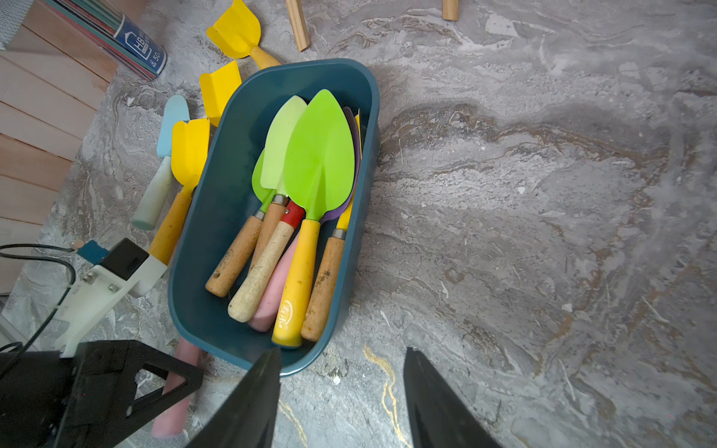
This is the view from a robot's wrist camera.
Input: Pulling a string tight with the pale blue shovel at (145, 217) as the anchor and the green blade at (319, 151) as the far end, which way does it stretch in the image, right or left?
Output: right
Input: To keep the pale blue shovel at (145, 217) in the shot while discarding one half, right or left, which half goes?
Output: right
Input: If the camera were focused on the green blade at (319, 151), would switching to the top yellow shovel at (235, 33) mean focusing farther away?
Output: yes
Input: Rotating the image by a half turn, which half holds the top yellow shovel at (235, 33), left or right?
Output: right
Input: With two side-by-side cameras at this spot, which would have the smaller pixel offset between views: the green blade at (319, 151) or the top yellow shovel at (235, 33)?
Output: the top yellow shovel
